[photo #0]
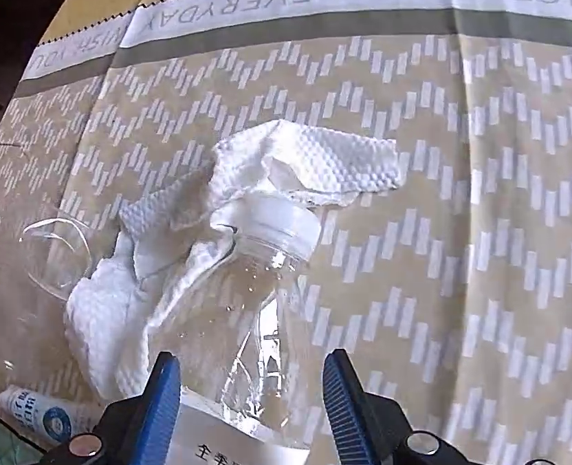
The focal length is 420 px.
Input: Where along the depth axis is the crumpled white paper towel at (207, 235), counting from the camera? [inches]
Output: 6.8 in
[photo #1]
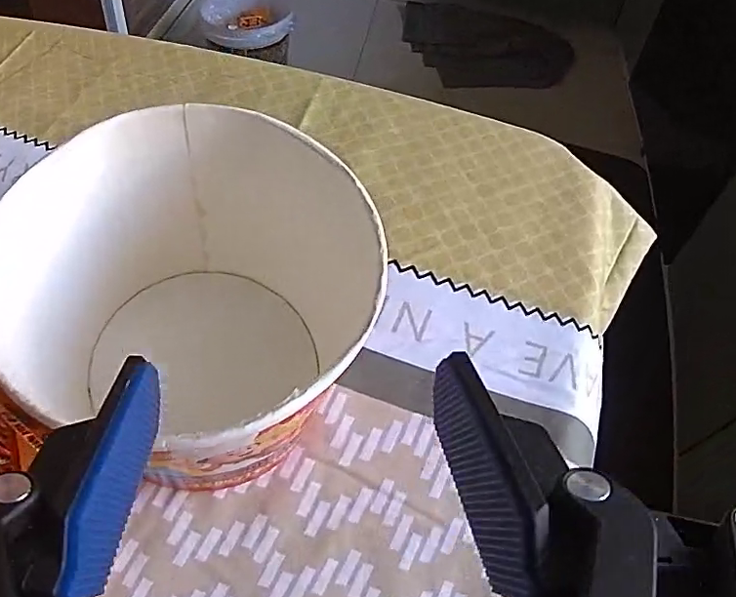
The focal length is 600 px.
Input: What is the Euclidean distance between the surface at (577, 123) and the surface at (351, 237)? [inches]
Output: 57.5 in
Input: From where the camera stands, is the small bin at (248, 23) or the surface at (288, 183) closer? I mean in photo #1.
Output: The surface at (288, 183)
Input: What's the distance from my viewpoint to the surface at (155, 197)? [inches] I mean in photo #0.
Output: 8.8 in
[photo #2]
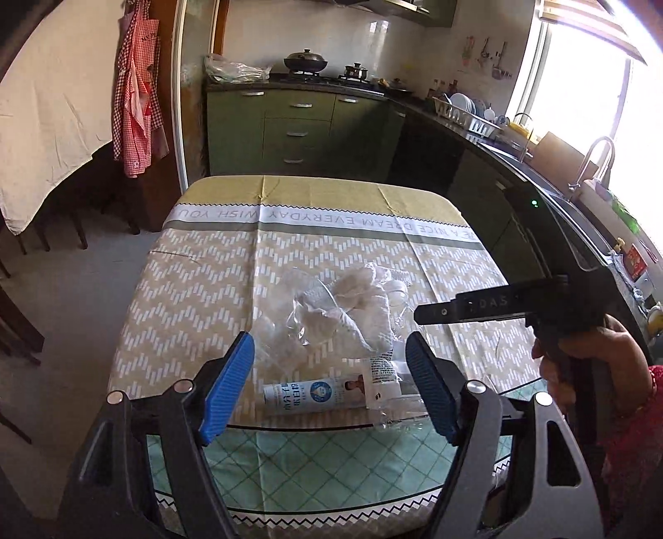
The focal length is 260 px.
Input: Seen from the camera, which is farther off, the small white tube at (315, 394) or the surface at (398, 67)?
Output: The surface at (398, 67)
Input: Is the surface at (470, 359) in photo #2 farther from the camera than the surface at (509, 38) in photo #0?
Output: Yes
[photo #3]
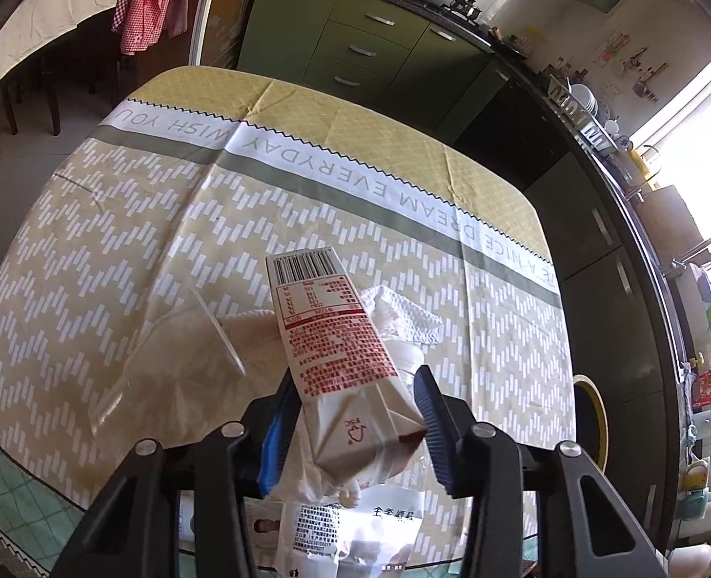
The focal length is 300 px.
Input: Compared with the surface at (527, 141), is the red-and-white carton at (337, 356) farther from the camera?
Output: No
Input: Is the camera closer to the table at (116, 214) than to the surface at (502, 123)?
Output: Yes
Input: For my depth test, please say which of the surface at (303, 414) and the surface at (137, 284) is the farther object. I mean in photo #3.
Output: The surface at (137, 284)
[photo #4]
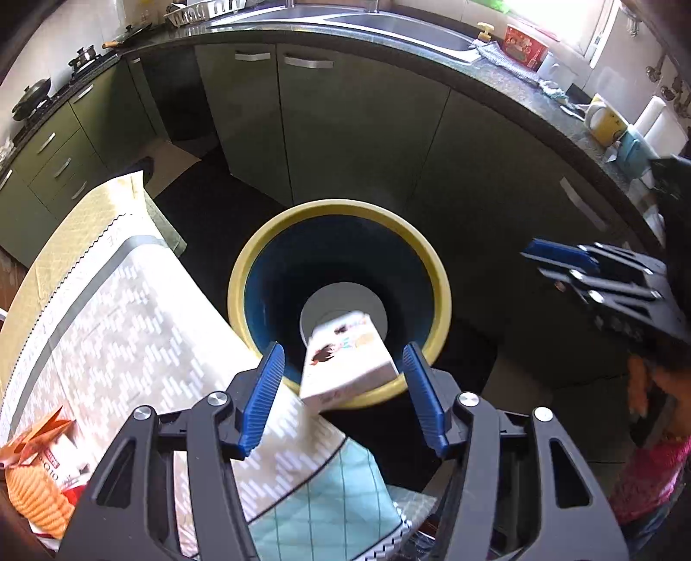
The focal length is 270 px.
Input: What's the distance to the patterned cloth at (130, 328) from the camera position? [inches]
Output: 7.3 in
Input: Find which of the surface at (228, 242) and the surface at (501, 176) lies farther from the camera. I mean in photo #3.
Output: The surface at (501, 176)
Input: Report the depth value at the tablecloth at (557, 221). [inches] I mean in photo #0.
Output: 6.0 in
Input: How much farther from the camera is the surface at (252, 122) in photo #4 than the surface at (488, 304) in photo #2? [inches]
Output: 21.4 in
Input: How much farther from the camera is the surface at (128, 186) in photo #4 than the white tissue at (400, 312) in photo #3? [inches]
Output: 2.4 in
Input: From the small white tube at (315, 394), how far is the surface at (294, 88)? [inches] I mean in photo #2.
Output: 69.3 in
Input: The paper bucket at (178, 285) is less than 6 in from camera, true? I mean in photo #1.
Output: No
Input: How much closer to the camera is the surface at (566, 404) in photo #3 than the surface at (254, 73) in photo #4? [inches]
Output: 9.4 in
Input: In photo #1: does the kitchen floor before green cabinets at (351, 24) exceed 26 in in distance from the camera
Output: Yes
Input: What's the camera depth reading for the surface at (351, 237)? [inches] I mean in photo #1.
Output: 8.3 in
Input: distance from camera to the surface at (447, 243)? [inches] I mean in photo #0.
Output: 6.6 in
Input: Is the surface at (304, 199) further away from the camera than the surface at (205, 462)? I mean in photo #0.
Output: Yes
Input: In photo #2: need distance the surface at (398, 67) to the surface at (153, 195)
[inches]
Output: 87.6 in
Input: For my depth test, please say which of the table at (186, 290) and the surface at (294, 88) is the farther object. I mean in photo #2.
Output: The surface at (294, 88)
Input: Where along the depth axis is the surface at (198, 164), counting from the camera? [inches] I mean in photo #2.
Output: 55.6 in
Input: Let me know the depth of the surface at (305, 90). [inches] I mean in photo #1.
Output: 14.8 in
